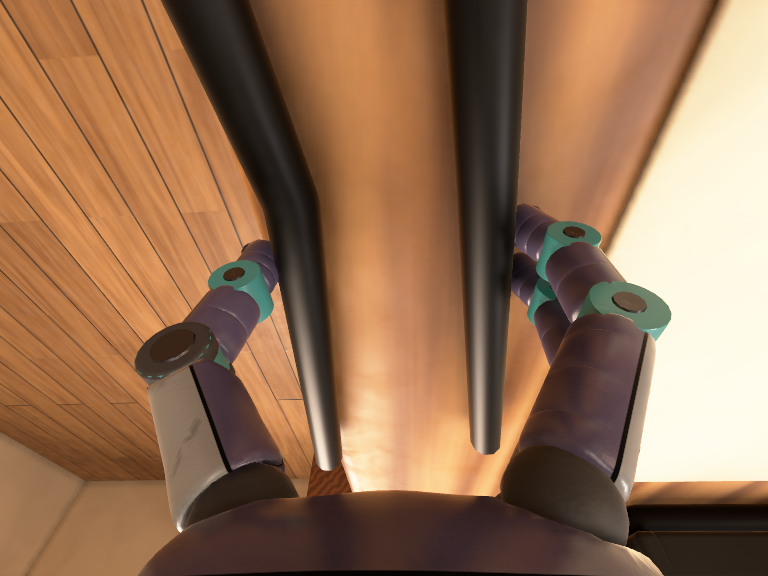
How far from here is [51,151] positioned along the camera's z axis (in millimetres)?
829

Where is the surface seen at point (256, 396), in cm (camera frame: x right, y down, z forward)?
(-61.2, 52.1, 156.6)

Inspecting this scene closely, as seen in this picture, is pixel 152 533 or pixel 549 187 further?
pixel 152 533

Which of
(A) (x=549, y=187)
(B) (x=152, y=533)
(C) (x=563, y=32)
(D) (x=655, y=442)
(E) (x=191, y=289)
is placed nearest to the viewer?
(C) (x=563, y=32)

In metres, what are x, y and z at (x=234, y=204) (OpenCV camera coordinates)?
(-0.421, -0.235, 0.918)

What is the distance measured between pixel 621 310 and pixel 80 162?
46.87 inches

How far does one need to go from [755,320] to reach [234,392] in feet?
0.686

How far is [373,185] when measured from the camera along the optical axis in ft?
0.360

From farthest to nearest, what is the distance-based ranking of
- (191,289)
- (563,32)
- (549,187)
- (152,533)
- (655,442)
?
(152,533), (191,289), (655,442), (549,187), (563,32)

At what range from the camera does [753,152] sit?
9.8cm

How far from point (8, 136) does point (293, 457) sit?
190.1 cm

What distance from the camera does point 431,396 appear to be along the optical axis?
194 millimetres

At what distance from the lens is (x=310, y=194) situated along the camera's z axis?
0.096 metres

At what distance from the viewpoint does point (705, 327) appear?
0.147 metres

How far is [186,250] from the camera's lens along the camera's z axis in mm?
1021

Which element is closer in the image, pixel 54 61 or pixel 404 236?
pixel 404 236

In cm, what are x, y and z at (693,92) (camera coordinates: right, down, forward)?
(8.3, -5.3, 8.8)

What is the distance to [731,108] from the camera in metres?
0.090

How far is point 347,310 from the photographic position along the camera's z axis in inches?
5.83

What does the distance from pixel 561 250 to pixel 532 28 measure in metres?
0.057

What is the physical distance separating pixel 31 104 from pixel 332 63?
43.83 inches

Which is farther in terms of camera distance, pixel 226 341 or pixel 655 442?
pixel 655 442

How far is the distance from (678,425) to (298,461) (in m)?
2.223
